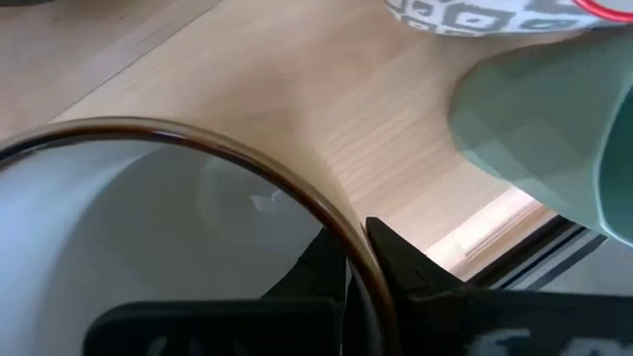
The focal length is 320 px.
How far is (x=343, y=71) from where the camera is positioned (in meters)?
0.178

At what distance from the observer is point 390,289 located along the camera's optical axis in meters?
0.066

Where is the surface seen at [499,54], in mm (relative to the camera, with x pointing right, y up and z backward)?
(107, 75, -191)

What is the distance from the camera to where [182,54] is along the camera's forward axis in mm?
155

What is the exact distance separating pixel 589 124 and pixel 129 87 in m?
0.195

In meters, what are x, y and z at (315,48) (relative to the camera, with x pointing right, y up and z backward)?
(-0.004, 0.070, -0.170)

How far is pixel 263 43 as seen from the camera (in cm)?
16.3

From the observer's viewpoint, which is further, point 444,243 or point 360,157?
point 444,243

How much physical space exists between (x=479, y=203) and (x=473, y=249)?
8.7 centimetres

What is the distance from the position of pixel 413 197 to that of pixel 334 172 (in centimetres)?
6.0

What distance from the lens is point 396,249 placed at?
8.1 cm

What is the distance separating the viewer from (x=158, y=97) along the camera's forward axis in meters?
0.158

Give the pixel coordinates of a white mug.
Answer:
[148, 218]

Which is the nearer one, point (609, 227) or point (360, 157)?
point (609, 227)

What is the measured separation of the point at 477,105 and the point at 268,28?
120mm

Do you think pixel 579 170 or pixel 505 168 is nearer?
pixel 579 170

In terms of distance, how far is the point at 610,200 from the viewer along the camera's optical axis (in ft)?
0.479

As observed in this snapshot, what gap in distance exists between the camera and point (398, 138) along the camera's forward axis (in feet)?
0.656
